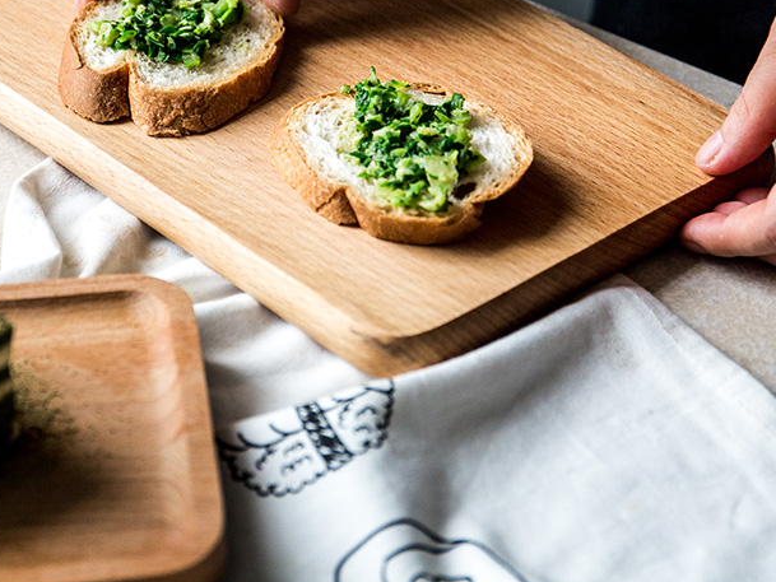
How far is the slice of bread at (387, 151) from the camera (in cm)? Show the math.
Edge pixels: (281, 118), (502, 194)
Actual size ≈ 8.0 cm
Apparent size = sqrt((502 - 281)^2 + (194 - 118)^2) = 234 px
Focal length ≈ 2440 px
Distance from the camera = focal length * actual size / apparent size = 2440 * 8.0 / 234 = 83.4 cm
